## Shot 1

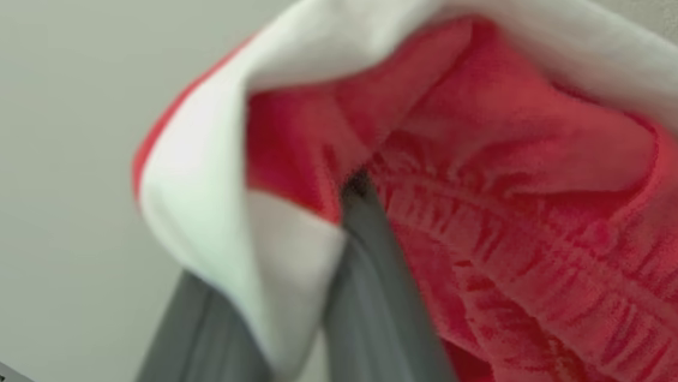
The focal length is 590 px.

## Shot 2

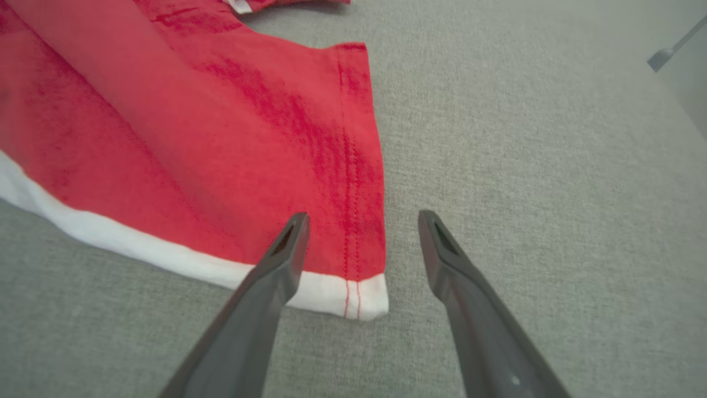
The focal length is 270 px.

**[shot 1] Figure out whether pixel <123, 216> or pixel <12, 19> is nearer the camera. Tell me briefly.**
Pixel <12, 19> is in front.

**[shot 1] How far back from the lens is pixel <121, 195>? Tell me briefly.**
Its depth is about 64.0 cm.

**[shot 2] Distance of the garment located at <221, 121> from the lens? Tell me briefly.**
13.6 cm.

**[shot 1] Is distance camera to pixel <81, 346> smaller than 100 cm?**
yes

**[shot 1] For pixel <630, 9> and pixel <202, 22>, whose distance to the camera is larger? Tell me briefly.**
Pixel <202, 22>, it's more distant.

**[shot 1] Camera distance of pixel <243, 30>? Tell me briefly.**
Approximately 69.3 cm.

